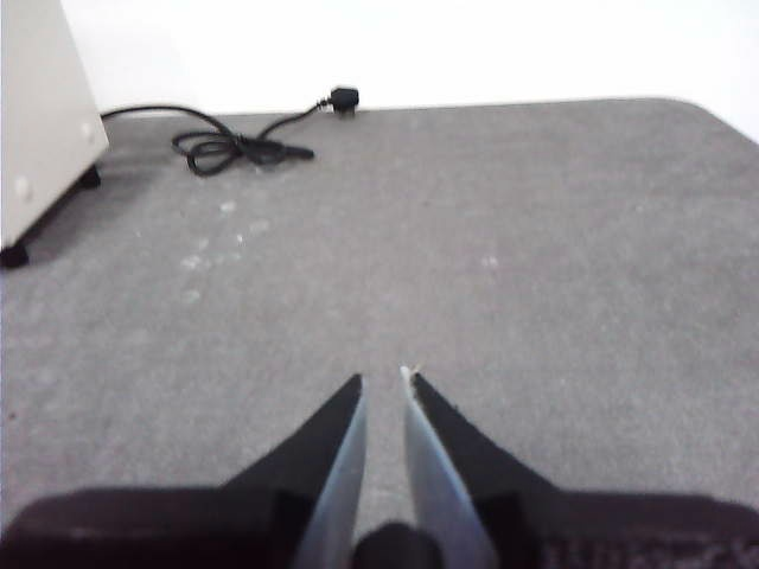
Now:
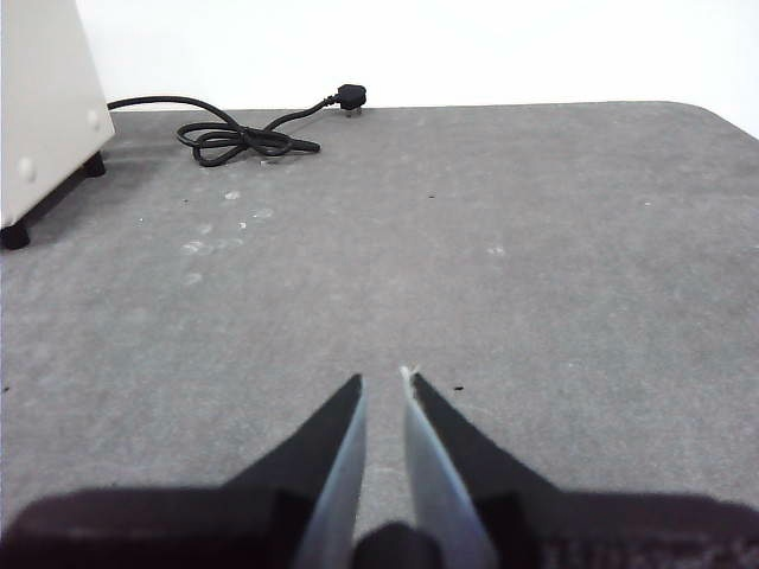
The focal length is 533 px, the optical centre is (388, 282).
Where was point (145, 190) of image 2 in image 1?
[141, 202]
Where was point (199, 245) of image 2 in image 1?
[197, 261]
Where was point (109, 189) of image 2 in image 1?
[105, 202]
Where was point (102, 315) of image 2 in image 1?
[103, 337]
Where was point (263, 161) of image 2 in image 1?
[258, 169]
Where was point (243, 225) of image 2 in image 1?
[240, 239]
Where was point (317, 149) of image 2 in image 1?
[311, 156]
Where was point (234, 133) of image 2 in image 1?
[227, 141]
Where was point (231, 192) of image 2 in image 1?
[227, 203]
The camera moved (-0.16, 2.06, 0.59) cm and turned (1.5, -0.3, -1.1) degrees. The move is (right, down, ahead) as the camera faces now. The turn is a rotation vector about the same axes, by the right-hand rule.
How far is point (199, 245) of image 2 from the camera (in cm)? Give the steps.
Match in image 1: (197, 261)
Lens distortion: small
Without the rotation = (197, 261) rotated by (-1.5, 0.3, 1.1) degrees = (201, 271)
Parallax in y = 271 − 245 = 26 px
Pixels from centre = 271 − 282 = -11 px
Depth = (focal length × move down − pixels from centre × move ahead) / parallax = (533 × 2.06 − (-11) × 0.59) / 26 = (1097.98 − (-6.49)) / 26 = 1104.47 / 26 = 42.5 cm
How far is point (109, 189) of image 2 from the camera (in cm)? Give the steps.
Match in image 1: (105, 202)
Lens distortion: small
Without the rotation = (105, 202) rotated by (-1.5, 0.3, 1.1) degrees = (111, 211)
Parallax in y = 211 − 189 = 22 px
Pixels from centre = 211 − 282 = -71 px
Depth = (focal length × move down − pixels from centre × move ahead) / parallax = (533 × 2.06 − (-71) × 0.59) / 22 = (1097.98 − (-41.89)) / 22 = 1139.87 / 22 = 51.8 cm
